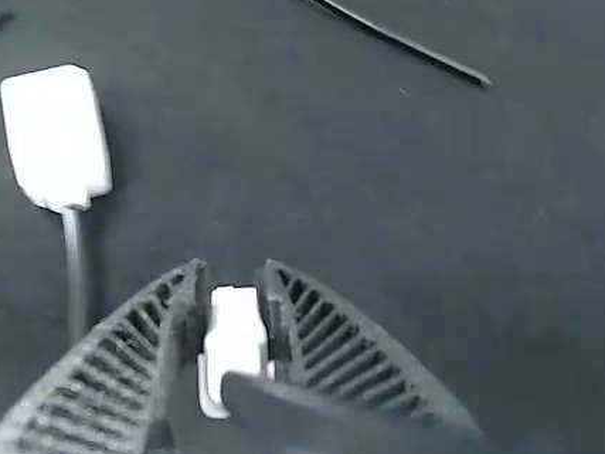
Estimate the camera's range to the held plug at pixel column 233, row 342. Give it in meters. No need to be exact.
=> 0.12
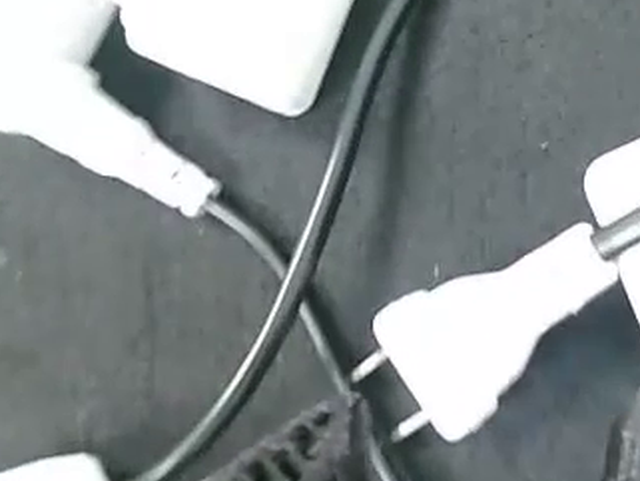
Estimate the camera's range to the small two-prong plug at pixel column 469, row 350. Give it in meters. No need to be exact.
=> 0.14
